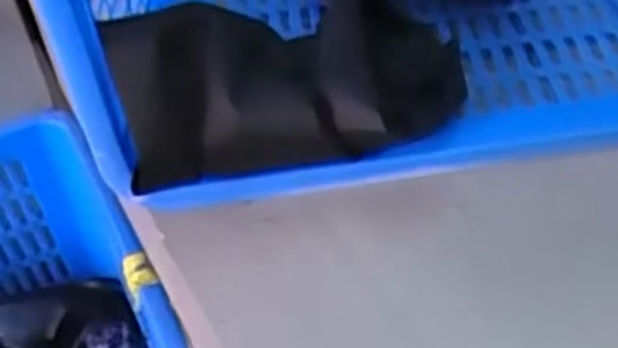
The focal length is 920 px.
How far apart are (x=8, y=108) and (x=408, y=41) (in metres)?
0.431

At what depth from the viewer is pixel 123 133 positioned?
0.564 metres

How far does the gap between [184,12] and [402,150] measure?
0.159 metres

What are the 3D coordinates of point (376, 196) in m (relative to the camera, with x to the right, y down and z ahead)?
(0.044, 0.014, 0.580)

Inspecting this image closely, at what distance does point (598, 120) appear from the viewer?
59.9cm

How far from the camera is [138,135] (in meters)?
0.570

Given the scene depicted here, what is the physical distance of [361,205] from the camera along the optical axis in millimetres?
574

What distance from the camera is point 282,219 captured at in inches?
23.08

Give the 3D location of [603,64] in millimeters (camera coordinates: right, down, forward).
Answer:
(214, -79, 647)

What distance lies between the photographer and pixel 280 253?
0.559 meters

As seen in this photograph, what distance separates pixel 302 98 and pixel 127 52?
4.10 inches

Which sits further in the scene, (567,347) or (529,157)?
(529,157)

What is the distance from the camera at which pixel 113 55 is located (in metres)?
0.542

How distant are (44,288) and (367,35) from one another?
1.841 ft

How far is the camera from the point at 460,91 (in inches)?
24.03

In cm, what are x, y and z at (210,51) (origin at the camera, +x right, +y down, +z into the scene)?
(-5.6, -7.1, 54.4)

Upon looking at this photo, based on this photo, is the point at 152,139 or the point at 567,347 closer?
the point at 567,347

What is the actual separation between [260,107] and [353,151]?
6.5 centimetres

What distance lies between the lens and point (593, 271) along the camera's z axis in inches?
20.19

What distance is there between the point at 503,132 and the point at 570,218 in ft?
0.284
